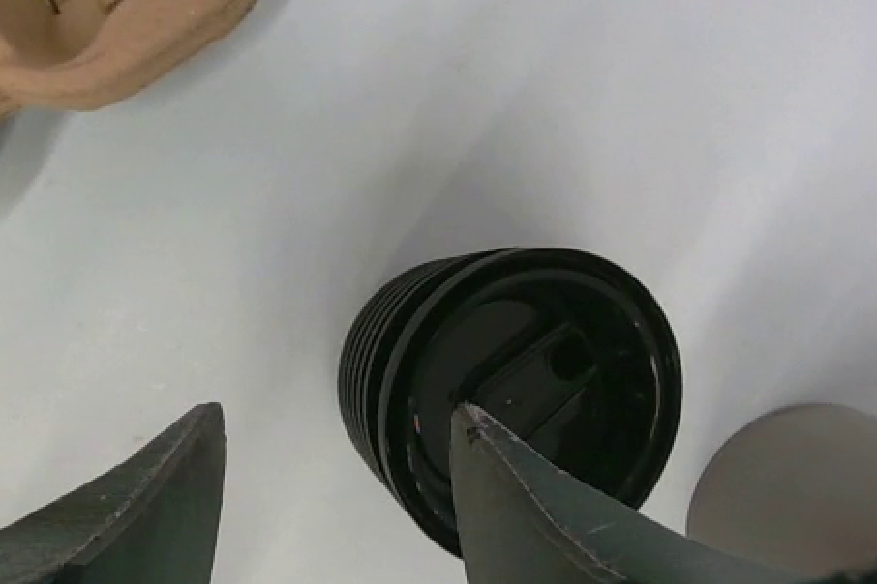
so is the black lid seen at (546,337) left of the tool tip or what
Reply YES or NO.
NO.
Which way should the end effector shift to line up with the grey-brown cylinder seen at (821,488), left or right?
It's right for the grey-brown cylinder seen at (821,488).
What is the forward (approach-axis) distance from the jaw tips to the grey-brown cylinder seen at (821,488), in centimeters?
The grey-brown cylinder seen at (821,488) is 4 centimeters ahead.
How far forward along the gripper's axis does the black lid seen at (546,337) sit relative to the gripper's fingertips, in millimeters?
About 58 millimeters along the axis.
